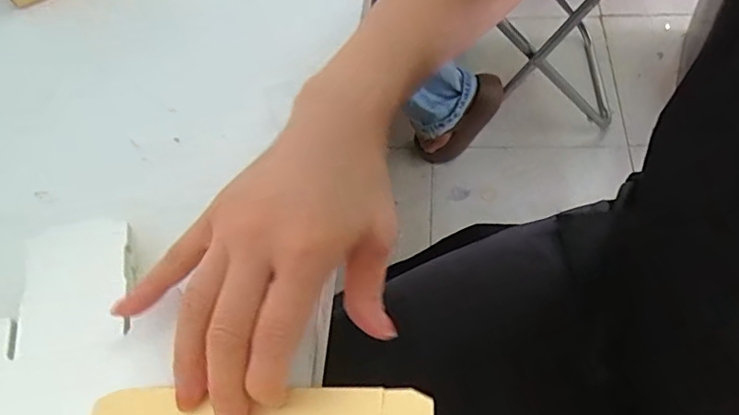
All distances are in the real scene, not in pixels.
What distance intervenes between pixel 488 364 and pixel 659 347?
0.12m

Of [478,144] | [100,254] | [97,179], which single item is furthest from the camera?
[478,144]

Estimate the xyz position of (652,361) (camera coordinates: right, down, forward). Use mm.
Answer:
(198, 108, 351)

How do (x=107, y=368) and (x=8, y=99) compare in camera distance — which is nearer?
(x=107, y=368)

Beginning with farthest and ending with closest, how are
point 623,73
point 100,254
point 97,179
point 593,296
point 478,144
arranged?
point 623,73, point 478,144, point 593,296, point 97,179, point 100,254

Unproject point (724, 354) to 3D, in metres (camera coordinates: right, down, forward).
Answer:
(0.235, 0.097, 0.325)

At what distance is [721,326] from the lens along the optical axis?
332mm

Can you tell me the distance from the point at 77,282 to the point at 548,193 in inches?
37.52

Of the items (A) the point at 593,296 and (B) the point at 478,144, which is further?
(B) the point at 478,144

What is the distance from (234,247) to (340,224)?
0.05 m

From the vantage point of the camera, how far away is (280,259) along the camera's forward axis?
233 millimetres

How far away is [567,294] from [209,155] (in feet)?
0.93

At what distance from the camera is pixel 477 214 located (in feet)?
3.60

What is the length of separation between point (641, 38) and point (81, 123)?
1357mm

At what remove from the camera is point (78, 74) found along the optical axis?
420 mm

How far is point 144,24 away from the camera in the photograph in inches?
17.40

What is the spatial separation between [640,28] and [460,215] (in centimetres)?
73.8

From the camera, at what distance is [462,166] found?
3.830 feet

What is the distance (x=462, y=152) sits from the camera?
116.9cm

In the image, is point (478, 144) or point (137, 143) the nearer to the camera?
point (137, 143)

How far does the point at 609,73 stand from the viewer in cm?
132.5

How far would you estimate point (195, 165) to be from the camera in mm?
360

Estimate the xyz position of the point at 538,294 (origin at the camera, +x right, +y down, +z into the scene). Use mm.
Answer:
(137, 70, 413)
